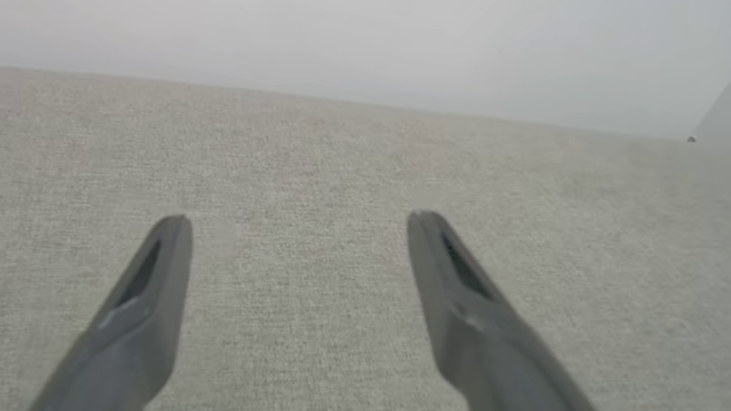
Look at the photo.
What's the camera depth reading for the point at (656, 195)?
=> Around 0.382 meters.
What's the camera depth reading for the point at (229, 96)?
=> Around 0.352 meters.
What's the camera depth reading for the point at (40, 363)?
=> Around 0.181 meters.
